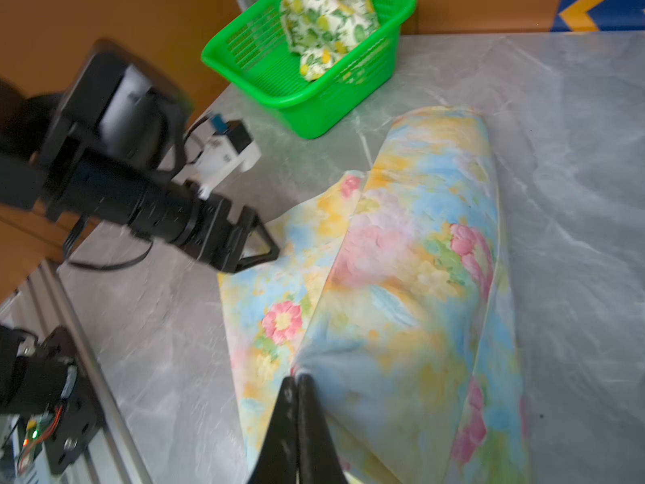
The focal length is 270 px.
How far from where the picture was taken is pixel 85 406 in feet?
1.04

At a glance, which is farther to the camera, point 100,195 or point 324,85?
point 324,85

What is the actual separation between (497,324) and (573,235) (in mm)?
123

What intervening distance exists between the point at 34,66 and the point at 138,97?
0.48 metres

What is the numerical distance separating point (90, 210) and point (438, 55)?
51.5cm

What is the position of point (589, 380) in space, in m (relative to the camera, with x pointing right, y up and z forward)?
(0.195, -0.095, 0.222)

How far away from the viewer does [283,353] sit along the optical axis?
0.911 feet

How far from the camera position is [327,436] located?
0.226 feet

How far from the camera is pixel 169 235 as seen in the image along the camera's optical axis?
0.799ft

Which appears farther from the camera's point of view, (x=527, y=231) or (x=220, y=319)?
(x=220, y=319)

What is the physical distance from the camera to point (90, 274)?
45.1 cm

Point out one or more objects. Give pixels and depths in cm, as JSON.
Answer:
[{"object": "bright green perforated basket", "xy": [297, 105], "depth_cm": 36.6}, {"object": "cloth", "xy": [402, 272], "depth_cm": 16.6}, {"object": "lemon-print skirt", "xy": [326, 29], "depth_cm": 41.5}]

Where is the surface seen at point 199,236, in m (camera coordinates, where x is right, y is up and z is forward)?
(-0.121, 0.005, 0.254)

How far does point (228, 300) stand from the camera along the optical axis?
33.7 cm

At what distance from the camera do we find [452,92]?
402 millimetres

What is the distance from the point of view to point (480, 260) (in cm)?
20.6

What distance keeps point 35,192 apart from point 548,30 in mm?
649

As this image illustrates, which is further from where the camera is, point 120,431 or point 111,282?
point 111,282
